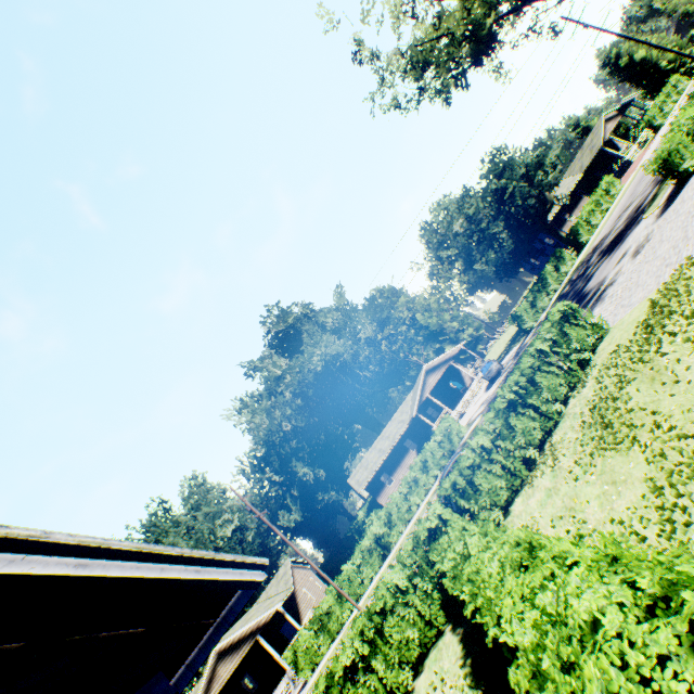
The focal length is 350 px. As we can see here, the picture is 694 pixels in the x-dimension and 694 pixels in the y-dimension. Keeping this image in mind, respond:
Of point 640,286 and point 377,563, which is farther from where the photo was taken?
point 377,563

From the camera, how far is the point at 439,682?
8516 mm

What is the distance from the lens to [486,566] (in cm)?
602

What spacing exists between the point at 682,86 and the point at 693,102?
132 feet

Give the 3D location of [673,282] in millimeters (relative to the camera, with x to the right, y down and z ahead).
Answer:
(8656, -1708, 9188)

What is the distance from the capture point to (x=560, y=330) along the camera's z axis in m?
13.3

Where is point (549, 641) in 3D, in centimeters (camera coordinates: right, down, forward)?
(157, 228, 269)

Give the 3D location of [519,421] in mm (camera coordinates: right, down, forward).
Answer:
(5993, 2574, 12023)

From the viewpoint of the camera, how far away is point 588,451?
9016 mm

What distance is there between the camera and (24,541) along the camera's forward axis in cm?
177

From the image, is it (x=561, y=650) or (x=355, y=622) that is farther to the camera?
(x=355, y=622)

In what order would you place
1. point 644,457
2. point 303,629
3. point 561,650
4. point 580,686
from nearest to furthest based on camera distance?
point 580,686
point 561,650
point 644,457
point 303,629

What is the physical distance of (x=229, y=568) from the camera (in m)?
3.23

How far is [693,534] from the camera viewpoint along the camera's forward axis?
14.8 ft

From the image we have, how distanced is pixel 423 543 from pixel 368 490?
3240cm

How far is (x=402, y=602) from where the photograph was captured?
10297mm

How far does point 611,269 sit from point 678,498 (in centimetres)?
1813

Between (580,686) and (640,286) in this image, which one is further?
(640,286)

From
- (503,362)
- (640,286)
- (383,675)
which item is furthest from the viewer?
(503,362)

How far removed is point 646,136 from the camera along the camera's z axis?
149 ft

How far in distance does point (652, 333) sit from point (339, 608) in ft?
85.5

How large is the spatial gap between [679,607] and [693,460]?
4.56 meters

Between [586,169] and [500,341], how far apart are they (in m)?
27.6
